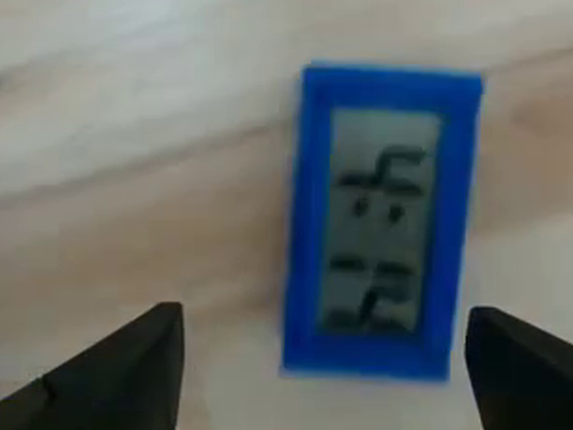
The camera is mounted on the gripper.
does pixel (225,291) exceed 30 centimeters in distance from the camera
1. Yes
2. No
2.
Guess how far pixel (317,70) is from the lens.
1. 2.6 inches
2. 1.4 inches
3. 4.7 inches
3.
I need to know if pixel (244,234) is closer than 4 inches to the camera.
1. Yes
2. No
2.
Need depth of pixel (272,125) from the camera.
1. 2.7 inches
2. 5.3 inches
2.
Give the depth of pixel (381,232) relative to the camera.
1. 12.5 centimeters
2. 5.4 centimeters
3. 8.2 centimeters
1.
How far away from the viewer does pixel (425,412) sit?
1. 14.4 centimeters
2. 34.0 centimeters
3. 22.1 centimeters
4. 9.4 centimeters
1.
